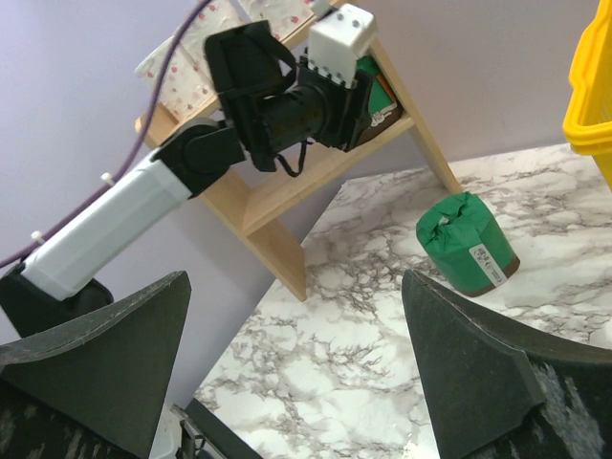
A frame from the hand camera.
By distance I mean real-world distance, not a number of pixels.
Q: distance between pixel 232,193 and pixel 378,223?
33.2 cm
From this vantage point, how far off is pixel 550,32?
57.1 cm
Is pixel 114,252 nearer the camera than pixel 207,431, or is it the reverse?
pixel 114,252
